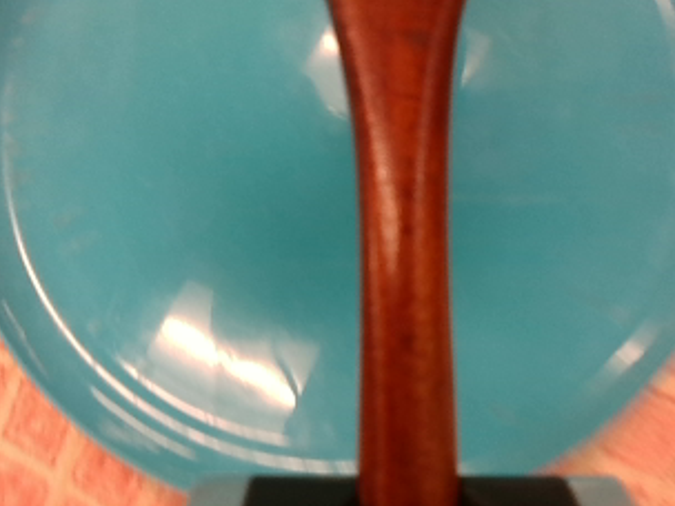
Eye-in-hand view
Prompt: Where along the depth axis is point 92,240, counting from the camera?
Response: 16.1 centimetres

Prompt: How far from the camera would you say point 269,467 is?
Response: 15.7 centimetres

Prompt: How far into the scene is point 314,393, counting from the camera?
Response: 15.6 centimetres

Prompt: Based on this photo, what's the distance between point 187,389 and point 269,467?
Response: 2.6 centimetres

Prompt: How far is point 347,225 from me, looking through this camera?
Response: 15.3 centimetres

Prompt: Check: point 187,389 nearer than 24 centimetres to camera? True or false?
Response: True

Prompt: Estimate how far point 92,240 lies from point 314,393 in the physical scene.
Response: 6.3 centimetres

